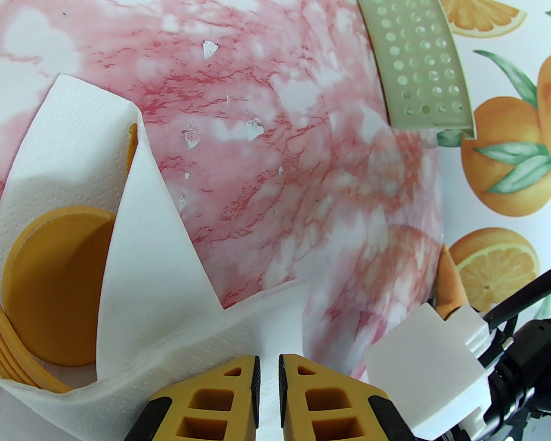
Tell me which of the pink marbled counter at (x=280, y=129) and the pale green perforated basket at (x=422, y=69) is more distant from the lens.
the pale green perforated basket

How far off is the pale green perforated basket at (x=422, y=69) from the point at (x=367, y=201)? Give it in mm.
approximately 133 millimetres

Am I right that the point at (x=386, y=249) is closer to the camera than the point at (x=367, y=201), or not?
no

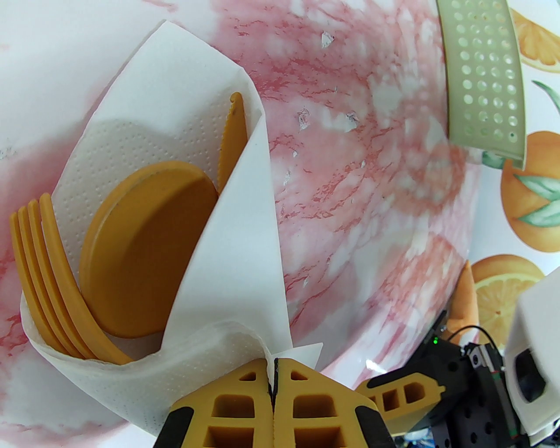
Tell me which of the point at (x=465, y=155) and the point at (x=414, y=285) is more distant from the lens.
the point at (x=465, y=155)

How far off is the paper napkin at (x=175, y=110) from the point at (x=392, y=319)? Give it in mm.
approximately 228 millimetres

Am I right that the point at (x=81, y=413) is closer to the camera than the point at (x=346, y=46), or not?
yes

